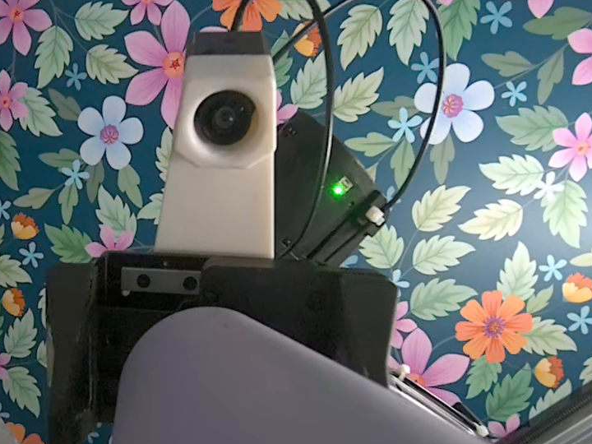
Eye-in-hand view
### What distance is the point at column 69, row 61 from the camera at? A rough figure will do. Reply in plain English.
From where the picture was taken, the point at column 69, row 61 is about 70 centimetres away.

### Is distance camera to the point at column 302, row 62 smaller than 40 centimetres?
no

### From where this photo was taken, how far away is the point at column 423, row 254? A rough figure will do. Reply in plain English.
The point at column 423, row 254 has a depth from the camera of 80 centimetres.

